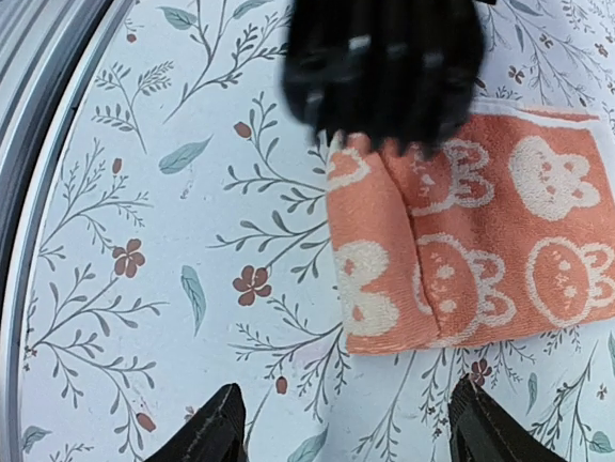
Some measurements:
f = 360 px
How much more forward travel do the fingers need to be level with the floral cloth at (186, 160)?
4.1 inches

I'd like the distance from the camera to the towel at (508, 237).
6.8 inches

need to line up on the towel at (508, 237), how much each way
3.3 inches right and 0.1 inches up

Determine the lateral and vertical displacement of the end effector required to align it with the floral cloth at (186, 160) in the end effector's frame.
3.1 inches left and 1.5 inches up

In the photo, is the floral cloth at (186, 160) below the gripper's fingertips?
no

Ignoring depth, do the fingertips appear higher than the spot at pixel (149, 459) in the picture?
yes

